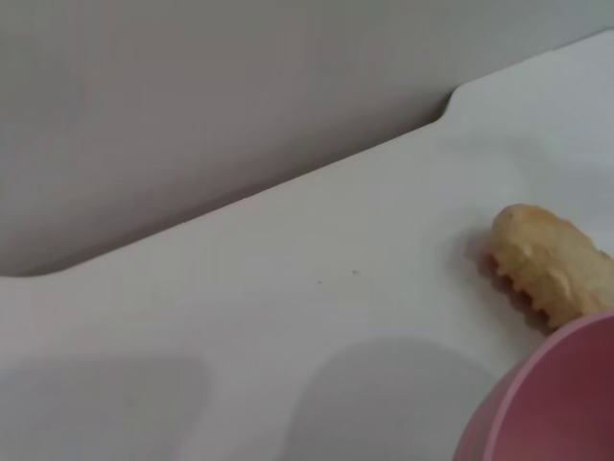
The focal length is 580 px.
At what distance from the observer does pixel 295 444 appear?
287mm

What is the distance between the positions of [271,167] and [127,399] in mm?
192

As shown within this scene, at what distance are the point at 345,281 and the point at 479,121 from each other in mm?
205

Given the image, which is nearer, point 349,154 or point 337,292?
point 337,292

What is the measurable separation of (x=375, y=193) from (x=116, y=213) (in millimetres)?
171

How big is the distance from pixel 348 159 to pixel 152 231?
0.147 meters

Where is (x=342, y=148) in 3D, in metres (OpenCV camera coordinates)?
(0.033, -0.066, 0.455)

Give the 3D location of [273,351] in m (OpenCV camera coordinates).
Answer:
(-0.014, 0.064, 0.316)

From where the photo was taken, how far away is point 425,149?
1.446ft

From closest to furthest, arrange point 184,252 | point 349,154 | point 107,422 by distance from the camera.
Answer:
1. point 107,422
2. point 184,252
3. point 349,154

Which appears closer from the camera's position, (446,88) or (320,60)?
(320,60)

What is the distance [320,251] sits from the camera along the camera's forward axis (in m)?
0.364

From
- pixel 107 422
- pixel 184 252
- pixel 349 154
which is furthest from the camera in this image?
pixel 349 154

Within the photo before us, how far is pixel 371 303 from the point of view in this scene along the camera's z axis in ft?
1.137

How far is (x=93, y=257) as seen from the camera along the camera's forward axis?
1.209 feet

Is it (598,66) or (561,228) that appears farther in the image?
(598,66)

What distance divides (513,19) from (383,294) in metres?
0.265

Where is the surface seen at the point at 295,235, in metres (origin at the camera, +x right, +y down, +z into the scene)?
(-0.003, 0.002, 0.368)

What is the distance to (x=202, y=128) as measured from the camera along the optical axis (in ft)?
1.120

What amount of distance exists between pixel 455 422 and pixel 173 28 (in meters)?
0.243

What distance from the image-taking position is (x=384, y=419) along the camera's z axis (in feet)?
0.995

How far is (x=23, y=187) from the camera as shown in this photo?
29.5 cm

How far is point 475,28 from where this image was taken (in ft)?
1.456
